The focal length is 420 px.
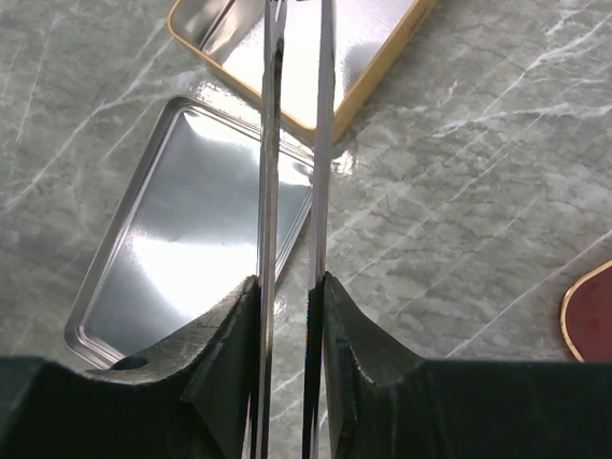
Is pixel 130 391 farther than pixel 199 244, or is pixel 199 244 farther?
pixel 199 244

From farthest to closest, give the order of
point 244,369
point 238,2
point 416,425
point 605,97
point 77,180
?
point 77,180 → point 238,2 → point 605,97 → point 244,369 → point 416,425

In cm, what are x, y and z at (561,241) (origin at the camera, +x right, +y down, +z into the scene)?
(15.6, 0.7, 25.6)

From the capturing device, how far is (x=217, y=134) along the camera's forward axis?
28.9cm

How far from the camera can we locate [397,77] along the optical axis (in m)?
0.27

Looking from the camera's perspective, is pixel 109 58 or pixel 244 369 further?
pixel 109 58

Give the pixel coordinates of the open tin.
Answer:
[356, 91]

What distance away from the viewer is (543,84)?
258 mm

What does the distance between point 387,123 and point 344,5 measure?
0.08m

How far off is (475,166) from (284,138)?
0.404ft

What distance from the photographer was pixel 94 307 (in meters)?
0.30

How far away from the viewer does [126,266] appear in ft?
0.98

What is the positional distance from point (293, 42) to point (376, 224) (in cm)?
13.3

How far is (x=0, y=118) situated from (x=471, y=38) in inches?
13.36

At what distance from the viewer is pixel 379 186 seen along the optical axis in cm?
27.3

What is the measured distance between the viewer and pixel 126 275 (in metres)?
0.30

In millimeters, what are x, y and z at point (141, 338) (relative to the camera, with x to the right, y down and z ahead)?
(-117, 77, 297)

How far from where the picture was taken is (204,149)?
0.952ft
